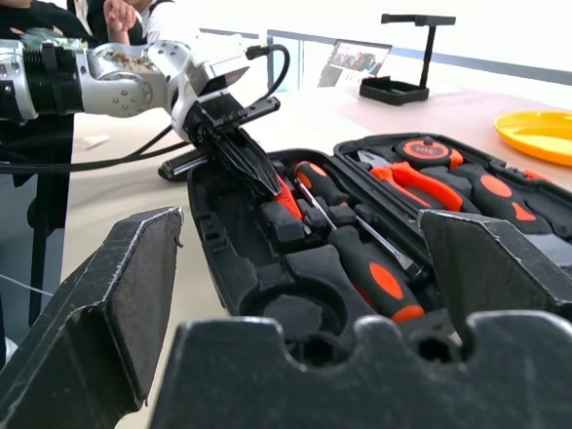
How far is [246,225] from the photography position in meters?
0.306

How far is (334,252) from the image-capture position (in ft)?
0.838

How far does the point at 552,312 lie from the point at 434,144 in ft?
1.270

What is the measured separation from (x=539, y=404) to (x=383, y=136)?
414 mm

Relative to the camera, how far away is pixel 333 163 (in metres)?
0.376

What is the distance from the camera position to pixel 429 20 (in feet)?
2.162

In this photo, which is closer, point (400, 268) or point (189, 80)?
point (400, 268)

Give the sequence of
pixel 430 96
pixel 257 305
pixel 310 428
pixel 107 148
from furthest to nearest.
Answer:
1. pixel 430 96
2. pixel 107 148
3. pixel 257 305
4. pixel 310 428

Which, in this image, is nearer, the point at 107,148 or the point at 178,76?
the point at 178,76

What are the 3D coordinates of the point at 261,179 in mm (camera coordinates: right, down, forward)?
(-20, -30, 326)

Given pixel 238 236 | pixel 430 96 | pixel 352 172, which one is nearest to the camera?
pixel 238 236

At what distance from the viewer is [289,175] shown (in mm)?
382

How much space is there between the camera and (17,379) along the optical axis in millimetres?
55

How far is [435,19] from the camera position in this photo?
65.6cm

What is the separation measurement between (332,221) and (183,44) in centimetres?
22.3

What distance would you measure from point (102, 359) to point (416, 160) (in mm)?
371

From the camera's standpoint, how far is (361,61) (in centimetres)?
108.8

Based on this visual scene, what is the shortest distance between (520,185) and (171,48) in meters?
0.343

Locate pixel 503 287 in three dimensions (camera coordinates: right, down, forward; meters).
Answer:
(0.039, 0.013, 0.070)

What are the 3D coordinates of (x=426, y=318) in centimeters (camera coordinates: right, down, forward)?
(7.5, 5.5, 20.8)

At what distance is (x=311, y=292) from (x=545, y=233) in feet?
0.590

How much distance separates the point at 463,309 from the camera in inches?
3.29
